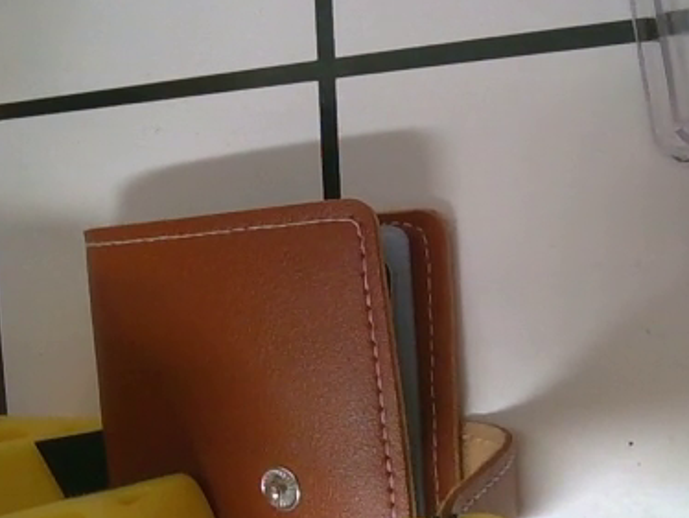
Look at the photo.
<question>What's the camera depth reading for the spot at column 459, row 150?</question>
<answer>13.6 centimetres</answer>
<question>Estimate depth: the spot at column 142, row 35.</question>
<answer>16.9 centimetres</answer>
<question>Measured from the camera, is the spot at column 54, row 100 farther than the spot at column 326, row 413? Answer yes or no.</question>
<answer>Yes</answer>
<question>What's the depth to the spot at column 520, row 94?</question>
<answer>13.0 centimetres</answer>
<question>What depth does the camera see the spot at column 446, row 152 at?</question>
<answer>13.7 centimetres</answer>
